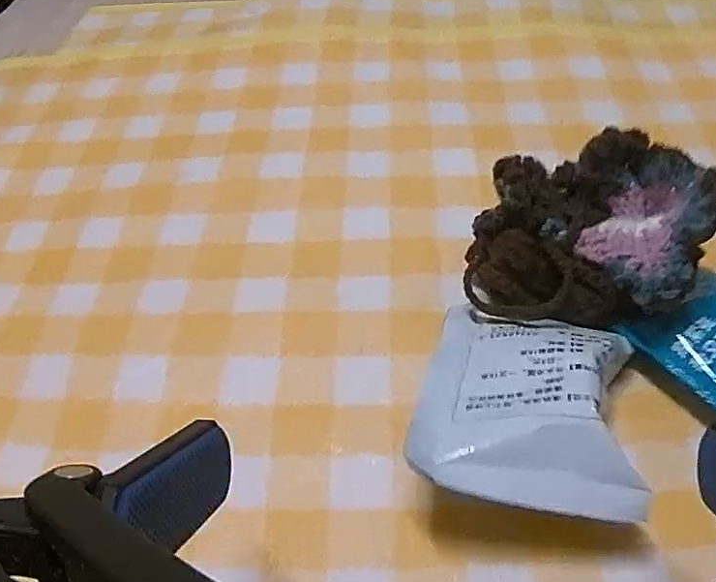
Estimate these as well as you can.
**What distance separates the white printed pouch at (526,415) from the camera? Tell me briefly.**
From the viewpoint of this photo, the white printed pouch at (526,415) is 18.8 centimetres away.

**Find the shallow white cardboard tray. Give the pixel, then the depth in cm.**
I can't answer that: there isn't a shallow white cardboard tray in the photo.

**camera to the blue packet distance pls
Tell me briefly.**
From the viewpoint of this photo, the blue packet is 22.0 centimetres away.

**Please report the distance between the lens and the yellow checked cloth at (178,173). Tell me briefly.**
From the viewpoint of this photo, the yellow checked cloth at (178,173) is 32.7 centimetres away.

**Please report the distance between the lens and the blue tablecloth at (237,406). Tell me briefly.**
I can't answer that: there isn't a blue tablecloth in the photo.

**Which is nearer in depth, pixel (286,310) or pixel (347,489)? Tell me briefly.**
Looking at pixel (286,310) and pixel (347,489), what sits nearer the lens is pixel (347,489).

